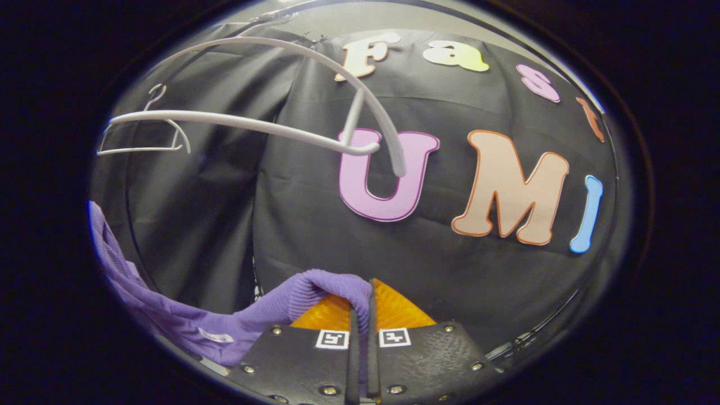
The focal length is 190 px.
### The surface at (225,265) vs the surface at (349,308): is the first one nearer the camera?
no

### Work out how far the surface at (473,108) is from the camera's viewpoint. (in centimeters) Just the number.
34.2

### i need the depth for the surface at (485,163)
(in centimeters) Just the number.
34.1

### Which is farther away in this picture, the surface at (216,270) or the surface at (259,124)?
surface at (216,270)

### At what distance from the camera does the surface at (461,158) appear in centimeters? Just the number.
38.3

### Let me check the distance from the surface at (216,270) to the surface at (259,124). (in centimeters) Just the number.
78.0

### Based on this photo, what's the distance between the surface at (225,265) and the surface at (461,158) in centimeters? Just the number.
94.5

